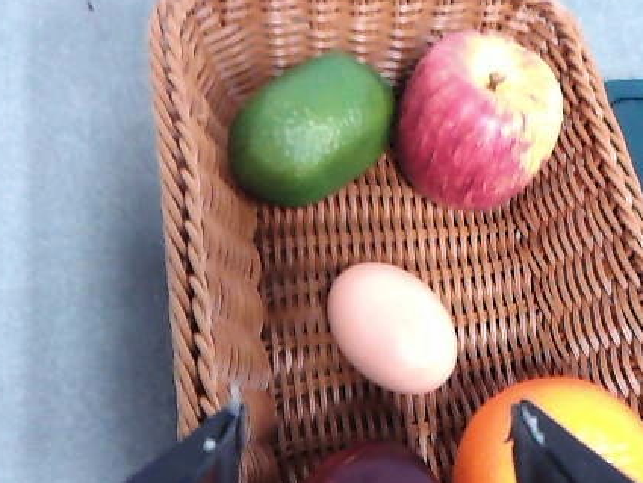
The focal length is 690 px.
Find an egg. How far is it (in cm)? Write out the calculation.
Location: (391, 326)
Edge pixels: (345, 271), (440, 385)
Span in the image = sqrt((440 - 345)^2 + (385 - 271)^2) = 148 px
Physical span: about 5.9 cm
Distance from the camera = focal length * physical span / span in the image = 690 * 5.9 / 148 = 27.5 cm
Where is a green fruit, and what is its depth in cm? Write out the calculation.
Location: (313, 129)
Edge pixels: (238, 179), (384, 82)
Span in the image = sqrt((384 - 238)^2 + (179 - 82)^2) = 175 px
Physical span: about 7.5 cm
Distance from the camera = focal length * physical span / span in the image = 690 * 7.5 / 175 = 29.6 cm
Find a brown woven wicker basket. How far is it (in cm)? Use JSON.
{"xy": [556, 285], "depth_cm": 32.0}
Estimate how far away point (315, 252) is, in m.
0.32
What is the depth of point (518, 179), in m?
0.30
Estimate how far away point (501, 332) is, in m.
0.32
